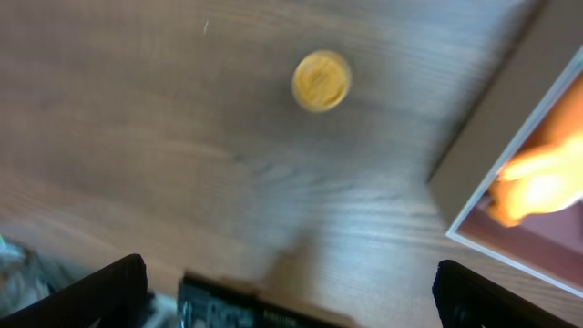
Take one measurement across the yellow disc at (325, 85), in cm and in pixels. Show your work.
Actual span: about 5.1 cm
Edge pixels: (301, 61), (341, 101)
Span in the image = sqrt((341 - 301)^2 + (101 - 61)^2) = 57 px
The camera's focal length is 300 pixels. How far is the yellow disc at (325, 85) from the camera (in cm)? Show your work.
Depth = focal length * actual span / span in the image = 300 * 5.1 / 57 = 26.8 cm
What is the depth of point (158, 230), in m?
0.415
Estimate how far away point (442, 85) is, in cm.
27.1
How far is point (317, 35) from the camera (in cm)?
28.1
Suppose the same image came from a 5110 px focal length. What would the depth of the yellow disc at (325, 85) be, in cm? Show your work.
Depth = focal length * actual span / span in the image = 5110 * 5.1 / 57 = 457.2 cm
